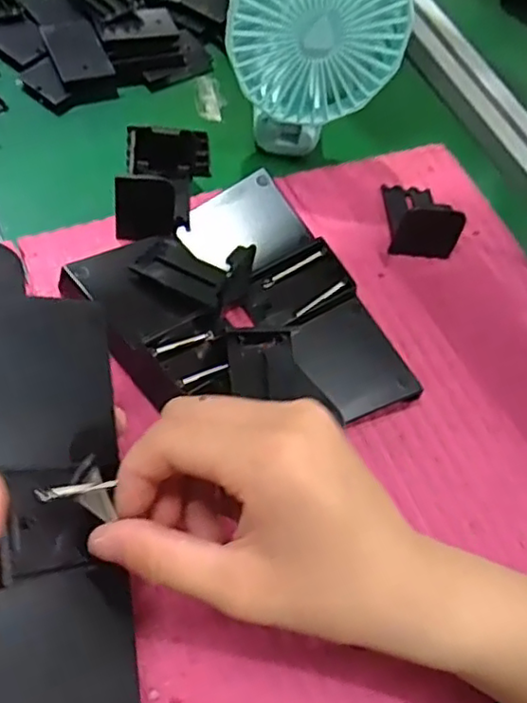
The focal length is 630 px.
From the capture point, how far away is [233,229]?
0.390 m

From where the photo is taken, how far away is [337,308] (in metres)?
0.359

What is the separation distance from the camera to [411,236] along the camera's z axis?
0.406 meters

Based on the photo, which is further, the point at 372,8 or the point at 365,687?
the point at 372,8

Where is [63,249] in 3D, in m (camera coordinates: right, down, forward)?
(-0.116, -0.057, 0.365)

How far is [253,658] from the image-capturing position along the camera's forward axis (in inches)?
10.31

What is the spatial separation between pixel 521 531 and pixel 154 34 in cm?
40.1

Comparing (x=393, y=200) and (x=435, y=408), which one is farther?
(x=393, y=200)

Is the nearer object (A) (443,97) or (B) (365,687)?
(B) (365,687)

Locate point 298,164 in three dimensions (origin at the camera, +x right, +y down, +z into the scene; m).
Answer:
(0.021, -0.122, 0.448)

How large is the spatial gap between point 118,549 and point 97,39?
1.245 ft

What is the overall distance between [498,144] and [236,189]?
0.712 feet

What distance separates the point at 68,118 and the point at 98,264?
0.139 metres

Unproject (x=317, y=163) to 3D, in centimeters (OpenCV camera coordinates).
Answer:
(3.4, -12.4, 45.5)

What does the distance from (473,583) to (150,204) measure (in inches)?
10.04

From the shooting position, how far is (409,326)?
38.6 centimetres

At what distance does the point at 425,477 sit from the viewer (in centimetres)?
33.5

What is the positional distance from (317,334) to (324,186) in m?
0.127

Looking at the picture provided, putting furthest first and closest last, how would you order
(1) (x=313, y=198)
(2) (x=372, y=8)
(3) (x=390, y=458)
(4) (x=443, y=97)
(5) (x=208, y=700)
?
1. (4) (x=443, y=97)
2. (1) (x=313, y=198)
3. (2) (x=372, y=8)
4. (3) (x=390, y=458)
5. (5) (x=208, y=700)

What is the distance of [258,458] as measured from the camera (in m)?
0.194

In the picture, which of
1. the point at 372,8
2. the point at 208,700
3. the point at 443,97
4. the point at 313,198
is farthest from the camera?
the point at 443,97

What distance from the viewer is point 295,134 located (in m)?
0.439

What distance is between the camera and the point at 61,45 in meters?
0.449
